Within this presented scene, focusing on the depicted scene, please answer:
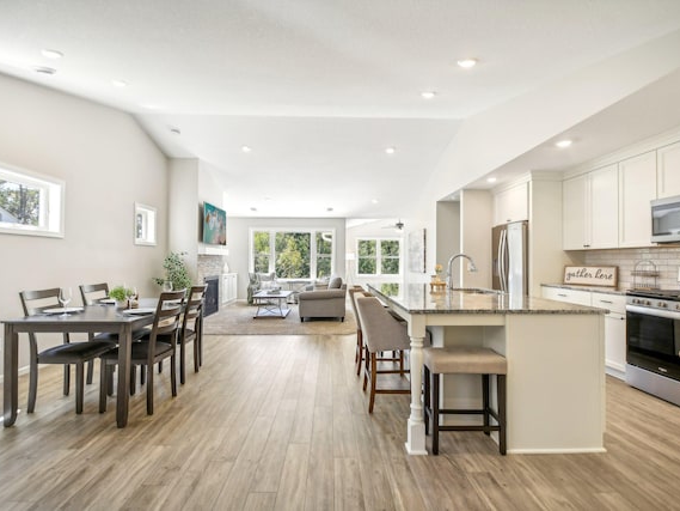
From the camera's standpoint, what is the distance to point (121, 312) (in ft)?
9.76

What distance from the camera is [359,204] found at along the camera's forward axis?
9.71m

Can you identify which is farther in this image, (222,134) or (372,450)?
(222,134)

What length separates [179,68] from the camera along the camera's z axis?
3481mm

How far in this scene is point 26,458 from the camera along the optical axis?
2154 mm

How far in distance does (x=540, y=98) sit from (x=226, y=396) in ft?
13.5

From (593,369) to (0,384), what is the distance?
4.94m

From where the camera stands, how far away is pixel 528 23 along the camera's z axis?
252 centimetres

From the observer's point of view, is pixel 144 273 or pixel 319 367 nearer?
pixel 319 367

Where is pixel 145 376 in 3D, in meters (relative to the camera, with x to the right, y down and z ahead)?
(-1.95, 1.21, 3.64)

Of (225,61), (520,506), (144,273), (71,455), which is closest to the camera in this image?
(520,506)

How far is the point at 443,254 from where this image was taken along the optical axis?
7.10 metres

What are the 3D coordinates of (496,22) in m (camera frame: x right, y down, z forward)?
(1.07, -1.59, 2.53)

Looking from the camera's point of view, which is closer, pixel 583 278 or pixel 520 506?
pixel 520 506

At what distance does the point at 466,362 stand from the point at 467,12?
225 cm

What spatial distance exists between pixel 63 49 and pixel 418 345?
3.77 m

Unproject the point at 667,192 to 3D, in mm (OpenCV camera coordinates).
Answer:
(2968, -574, 3389)

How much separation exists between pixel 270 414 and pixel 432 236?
17.9ft

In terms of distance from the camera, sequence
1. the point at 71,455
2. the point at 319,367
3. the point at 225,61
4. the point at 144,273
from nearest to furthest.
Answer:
the point at 71,455 → the point at 225,61 → the point at 319,367 → the point at 144,273

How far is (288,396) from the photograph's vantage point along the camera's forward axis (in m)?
3.21

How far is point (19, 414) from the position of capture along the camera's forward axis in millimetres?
2762

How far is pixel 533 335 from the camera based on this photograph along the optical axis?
7.65 feet

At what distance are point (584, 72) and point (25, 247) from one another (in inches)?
219
